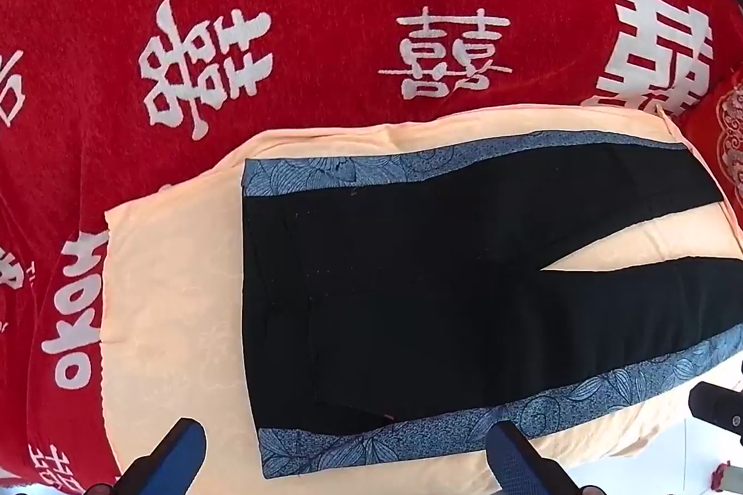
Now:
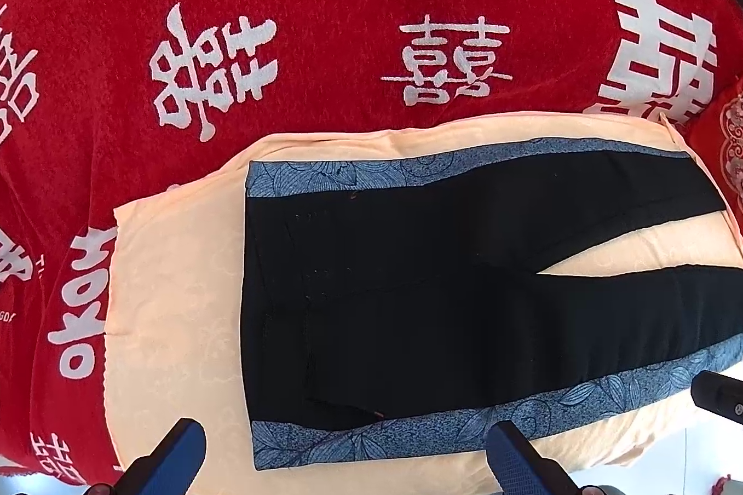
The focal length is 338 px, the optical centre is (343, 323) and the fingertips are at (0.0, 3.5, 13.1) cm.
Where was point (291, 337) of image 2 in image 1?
[295, 339]
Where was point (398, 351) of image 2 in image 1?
[406, 351]
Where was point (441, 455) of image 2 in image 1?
[452, 455]
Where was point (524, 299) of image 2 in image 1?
[529, 295]
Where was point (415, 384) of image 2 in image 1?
[425, 385]
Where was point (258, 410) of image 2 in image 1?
[262, 416]
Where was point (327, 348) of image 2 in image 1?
[333, 350]
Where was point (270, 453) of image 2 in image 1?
[279, 460]
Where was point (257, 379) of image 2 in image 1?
[260, 382]
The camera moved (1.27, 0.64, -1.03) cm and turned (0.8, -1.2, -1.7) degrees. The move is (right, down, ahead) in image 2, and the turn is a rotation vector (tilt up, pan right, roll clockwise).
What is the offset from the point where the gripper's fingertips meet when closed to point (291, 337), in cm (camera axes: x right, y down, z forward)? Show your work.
Match in image 1: (295, 339)
Lens distortion: small
With the camera's turn undone = (295, 339) rotated by (-0.8, 1.2, 1.7) degrees = (302, 342)
Shift in x = 302 − 291 = 11 px
Pixels from centre = 302 − 343 = -41 px
Depth = (focal length × move right − pixels from centre × move ahead) / shift = (338 × 1.27 − (-41) × (-1.03)) / 11 = (429.26 − 42.23) / 11 = 387.03 / 11 = 35.2 cm
Right of the camera = (x − centre x) × depth / focal length = (291 − 343) × 35.2 / 338 = -5.4 cm
Down from the camera = (y − centre y) × depth / focal length = (337 − 323) × 35.2 / 338 = 1.5 cm
Offset = (right, down, depth) − fingertips = (-5.4, 1.5, 35.2) − (0.0, 3.5, 13.1) = (-5.4, -2.0, 22.1) cm
If I closed now, would that point be between the fingertips? no
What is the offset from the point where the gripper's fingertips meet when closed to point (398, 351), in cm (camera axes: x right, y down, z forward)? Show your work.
Match in image 1: (406, 351)
Lens distortion: small
With the camera's turn undone = (406, 351) rotated by (-0.8, 1.2, 1.7) degrees = (413, 358)
Shift in x = 413 − 398 = 15 px
Pixels from centre = 413 − 343 = 70 px
Depth = (focal length × move right − pixels from centre × move ahead) / shift = (338 × 1.27 − 70 × (-1.03)) / 15 = (429.26 − (-72.1)) / 15 = 501.36 / 15 = 33.4 cm
Right of the camera ≈ 5.6 cm
Down from the camera ≈ 2.8 cm
Offset = (right, down, depth) − fingertips = (5.6, 2.8, 33.4) − (0.0, 3.5, 13.1) = (5.6, -0.7, 20.3) cm
If I closed now, would that point be between the fingertips? no
